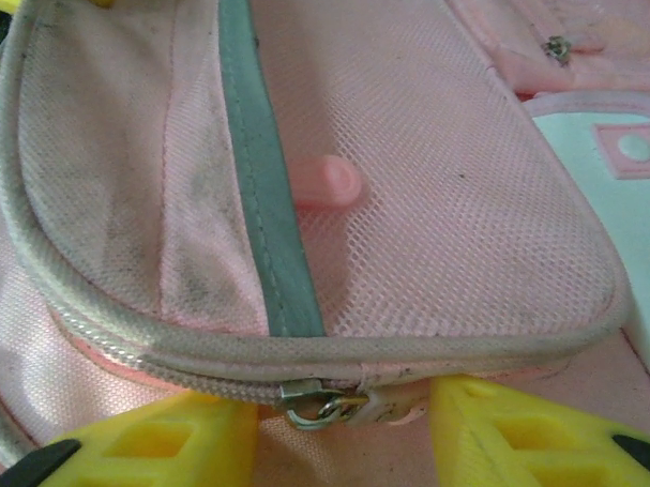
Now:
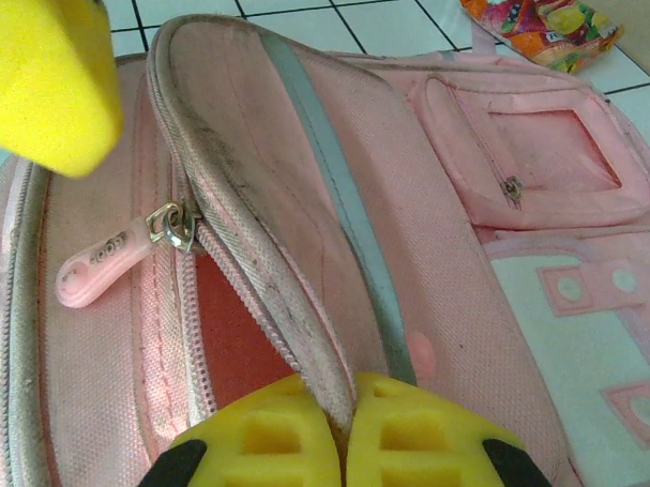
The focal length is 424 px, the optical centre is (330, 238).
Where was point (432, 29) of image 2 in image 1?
out of view
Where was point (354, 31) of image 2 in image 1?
out of view
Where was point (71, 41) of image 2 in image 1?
out of view
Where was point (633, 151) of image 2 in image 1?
out of view
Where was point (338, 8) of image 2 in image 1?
out of view
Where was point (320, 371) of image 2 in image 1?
moved
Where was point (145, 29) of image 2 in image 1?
out of view
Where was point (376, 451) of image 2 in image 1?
on the gripper
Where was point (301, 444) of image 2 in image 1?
on the gripper
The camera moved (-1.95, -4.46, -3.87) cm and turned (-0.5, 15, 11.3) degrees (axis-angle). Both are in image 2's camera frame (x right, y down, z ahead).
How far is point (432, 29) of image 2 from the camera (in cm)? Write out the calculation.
Match in image 1: out of view, so can't triangulate
Depth ≈ 45.4 cm
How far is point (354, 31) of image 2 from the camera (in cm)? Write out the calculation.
Match in image 1: out of view, so can't triangulate
Depth ≈ 43.5 cm
